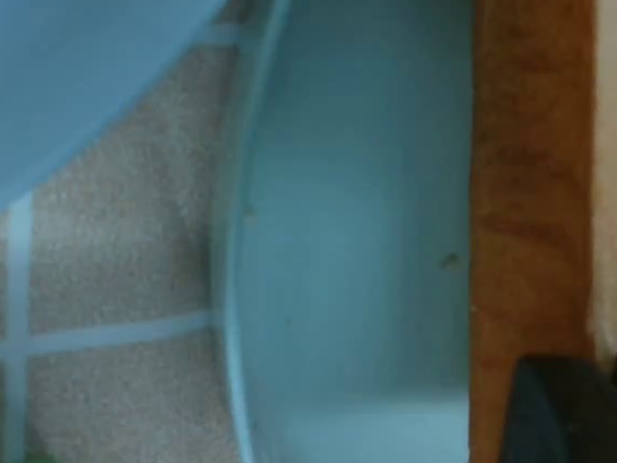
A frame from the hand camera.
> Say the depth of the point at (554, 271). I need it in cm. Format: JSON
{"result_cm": 12.2}
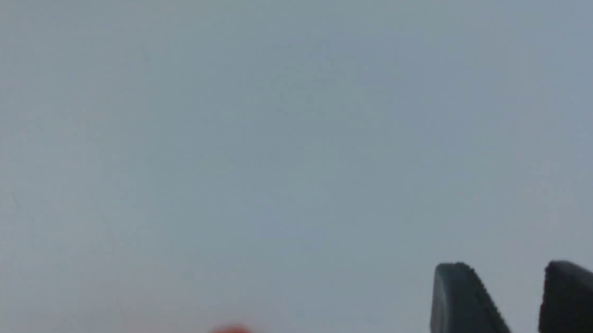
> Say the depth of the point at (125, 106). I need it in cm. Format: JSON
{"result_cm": 45.6}
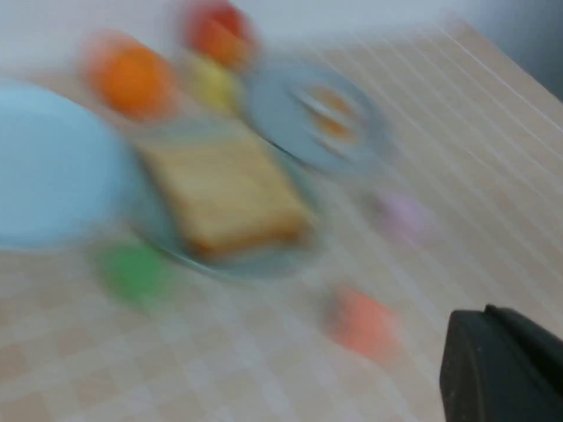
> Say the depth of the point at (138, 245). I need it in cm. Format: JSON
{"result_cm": 42.6}
